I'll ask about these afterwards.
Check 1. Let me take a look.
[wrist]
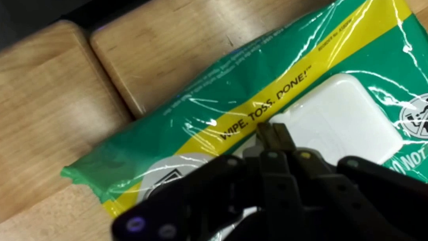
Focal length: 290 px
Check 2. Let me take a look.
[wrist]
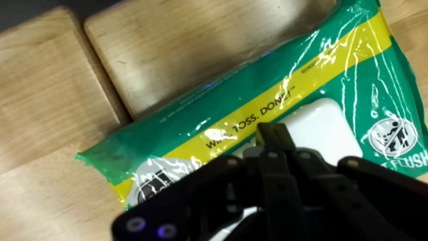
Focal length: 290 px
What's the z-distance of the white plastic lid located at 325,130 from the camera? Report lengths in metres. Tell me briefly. About 0.188 m from the camera.
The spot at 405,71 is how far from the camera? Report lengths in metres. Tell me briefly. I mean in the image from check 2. Close to 0.192 m.
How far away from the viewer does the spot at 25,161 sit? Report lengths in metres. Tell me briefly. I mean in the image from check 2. 0.240 m or so.
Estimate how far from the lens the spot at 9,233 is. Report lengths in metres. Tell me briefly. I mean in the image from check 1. Approximately 0.200 m.
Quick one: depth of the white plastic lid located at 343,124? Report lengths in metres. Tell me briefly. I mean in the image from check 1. Approximately 0.171 m.
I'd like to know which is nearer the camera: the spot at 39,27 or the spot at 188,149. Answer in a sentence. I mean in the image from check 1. That's the spot at 188,149.
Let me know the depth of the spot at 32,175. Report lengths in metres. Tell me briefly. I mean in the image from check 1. Depth: 0.197 m.
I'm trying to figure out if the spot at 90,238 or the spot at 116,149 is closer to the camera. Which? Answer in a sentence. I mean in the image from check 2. It's the spot at 116,149.
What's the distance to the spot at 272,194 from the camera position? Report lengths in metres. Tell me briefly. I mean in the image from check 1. Depth: 0.094 m.
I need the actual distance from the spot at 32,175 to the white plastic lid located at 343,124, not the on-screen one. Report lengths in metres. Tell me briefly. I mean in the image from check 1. Best guess: 0.203 m.
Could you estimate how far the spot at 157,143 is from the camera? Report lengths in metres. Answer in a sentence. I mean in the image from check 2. I'd estimate 0.193 m.
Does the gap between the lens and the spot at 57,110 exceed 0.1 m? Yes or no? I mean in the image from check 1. Yes
